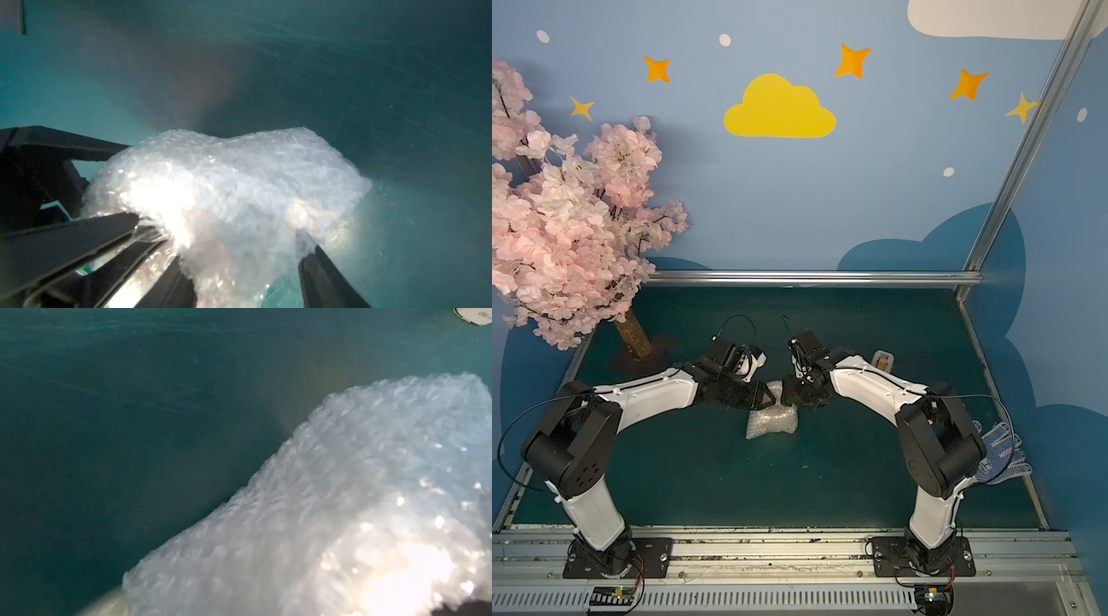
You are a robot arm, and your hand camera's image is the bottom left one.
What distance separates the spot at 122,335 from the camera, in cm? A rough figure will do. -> Somewhere near 11 cm.
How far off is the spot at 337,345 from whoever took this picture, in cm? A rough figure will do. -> Looks like 15 cm.
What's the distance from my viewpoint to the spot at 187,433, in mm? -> 123 mm or so.
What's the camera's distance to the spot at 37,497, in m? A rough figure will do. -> The spot at 37,497 sits about 0.10 m away.
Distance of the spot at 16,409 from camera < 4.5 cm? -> no
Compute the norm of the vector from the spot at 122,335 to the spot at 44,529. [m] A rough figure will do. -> Roughly 0.07 m.
